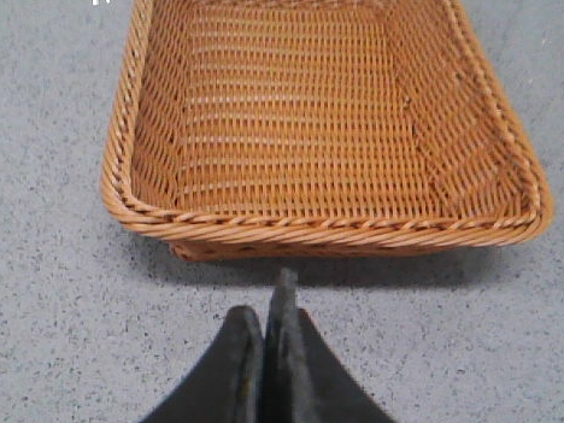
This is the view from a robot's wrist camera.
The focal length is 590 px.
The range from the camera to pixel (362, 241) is 30 centimeters.
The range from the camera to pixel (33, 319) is 32 centimeters.
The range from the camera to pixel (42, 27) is 51 centimeters.
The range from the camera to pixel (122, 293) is 34 centimeters.
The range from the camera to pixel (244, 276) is 35 centimeters.
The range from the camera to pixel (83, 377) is 30 centimeters.
